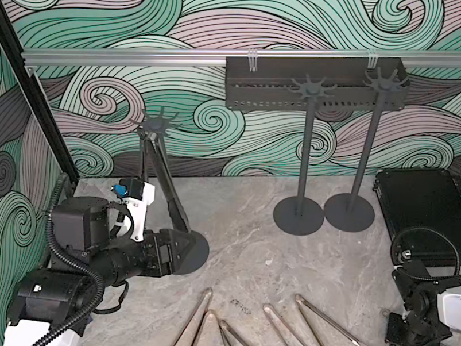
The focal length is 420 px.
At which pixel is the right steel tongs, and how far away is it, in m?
(271, 323), 0.941 m
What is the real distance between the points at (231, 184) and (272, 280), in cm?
34.5
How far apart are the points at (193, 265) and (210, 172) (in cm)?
32.9
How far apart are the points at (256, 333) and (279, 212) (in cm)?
35.9
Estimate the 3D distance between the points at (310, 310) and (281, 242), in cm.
20.6
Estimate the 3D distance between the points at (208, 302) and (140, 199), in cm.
42.5
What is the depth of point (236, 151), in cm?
120.6
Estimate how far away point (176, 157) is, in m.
1.238
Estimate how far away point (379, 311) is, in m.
0.963
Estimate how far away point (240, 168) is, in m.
1.255
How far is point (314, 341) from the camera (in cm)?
91.0
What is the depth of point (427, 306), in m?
0.682
